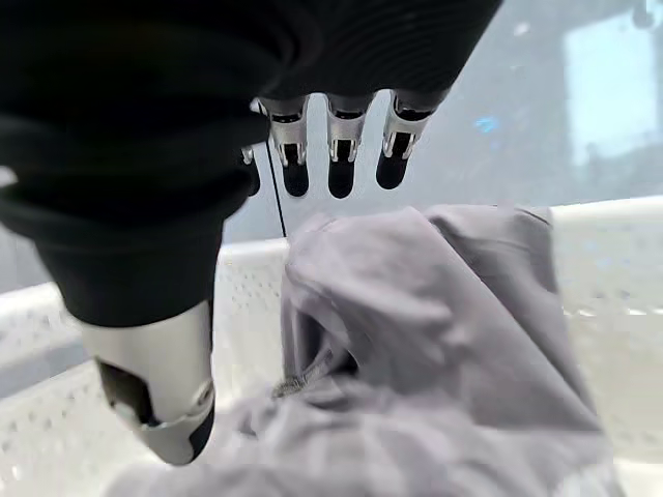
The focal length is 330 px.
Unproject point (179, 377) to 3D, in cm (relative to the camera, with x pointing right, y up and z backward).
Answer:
(-2.8, -2.3, -6.7)

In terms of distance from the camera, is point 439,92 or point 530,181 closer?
point 439,92

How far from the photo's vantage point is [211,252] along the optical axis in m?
0.06

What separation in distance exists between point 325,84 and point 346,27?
0.02 m

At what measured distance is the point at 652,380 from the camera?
188mm

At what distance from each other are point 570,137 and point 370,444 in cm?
46.5

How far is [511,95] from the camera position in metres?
0.42

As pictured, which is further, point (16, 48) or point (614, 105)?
point (614, 105)

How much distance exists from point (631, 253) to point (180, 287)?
0.762 feet

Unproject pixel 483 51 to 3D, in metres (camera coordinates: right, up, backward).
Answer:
(0.221, 0.279, -0.430)

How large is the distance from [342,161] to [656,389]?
227 millimetres

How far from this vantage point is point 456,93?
0.45m

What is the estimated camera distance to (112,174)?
4.4 centimetres

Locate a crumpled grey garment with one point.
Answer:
(435, 332)

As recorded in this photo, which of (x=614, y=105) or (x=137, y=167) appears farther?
(x=614, y=105)

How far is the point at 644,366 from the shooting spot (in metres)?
0.19

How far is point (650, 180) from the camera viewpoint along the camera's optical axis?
369mm

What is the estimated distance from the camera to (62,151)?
4.1 centimetres
